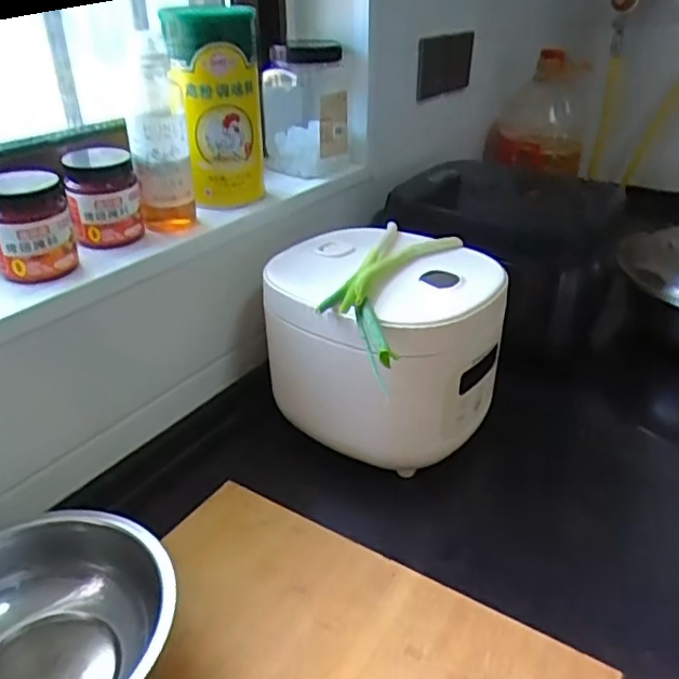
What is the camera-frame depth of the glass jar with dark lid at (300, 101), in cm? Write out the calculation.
Edges: (305, 40), (305, 178)
Real size parallel to the image plane ≈ 18.5 cm
Apparent size = 178 - 40 = 138 px
Focal length ≈ 630 px
Distance = focal length * real size / apparent size = 630 * 18.5 / 138 = 84.5 cm
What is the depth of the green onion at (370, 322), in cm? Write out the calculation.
Edges: (461, 239), (377, 378)
Real size parallel to the image plane ≈ 16.0 cm
Apparent size = sqrt((461 - 377)^2 + (378 - 239)^2) = 162 px
Distance = focal length * real size / apparent size = 630 * 16.0 / 162 = 62.2 cm
